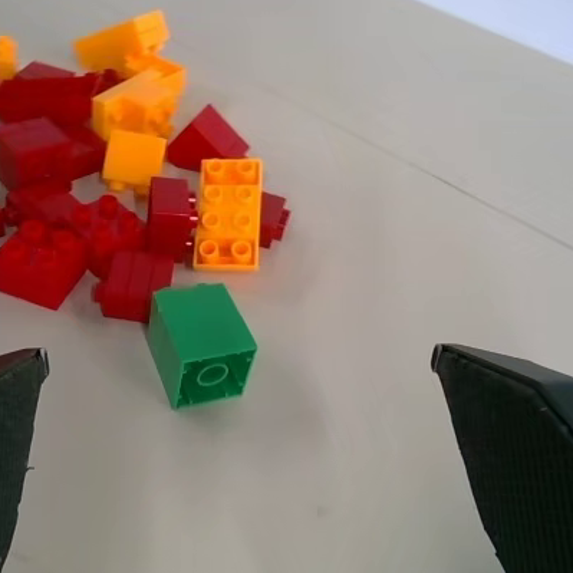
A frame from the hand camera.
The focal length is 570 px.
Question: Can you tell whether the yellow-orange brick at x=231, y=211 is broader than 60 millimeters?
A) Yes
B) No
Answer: B

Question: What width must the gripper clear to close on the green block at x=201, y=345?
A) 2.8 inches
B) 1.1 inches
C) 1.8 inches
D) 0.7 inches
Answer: C

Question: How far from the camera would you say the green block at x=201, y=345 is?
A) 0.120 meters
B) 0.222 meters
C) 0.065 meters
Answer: B

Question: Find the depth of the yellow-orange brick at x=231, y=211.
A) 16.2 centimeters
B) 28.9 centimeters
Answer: B

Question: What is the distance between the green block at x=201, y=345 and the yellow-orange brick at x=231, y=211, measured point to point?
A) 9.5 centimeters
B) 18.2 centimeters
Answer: A

